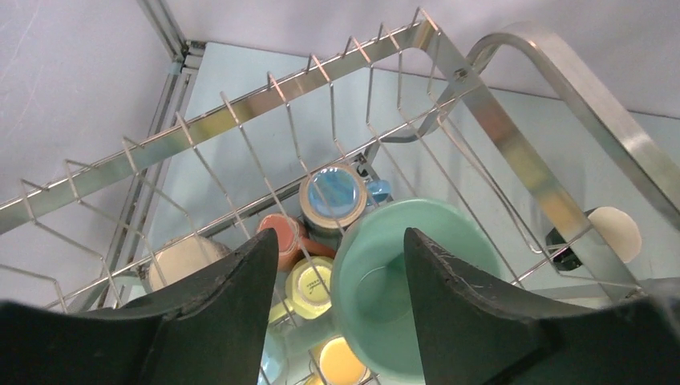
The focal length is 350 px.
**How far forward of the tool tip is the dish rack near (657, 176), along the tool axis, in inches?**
Approximately 1.4 in.

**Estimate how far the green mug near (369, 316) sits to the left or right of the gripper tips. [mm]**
17 mm right.

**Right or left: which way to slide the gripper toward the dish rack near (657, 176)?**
Right.

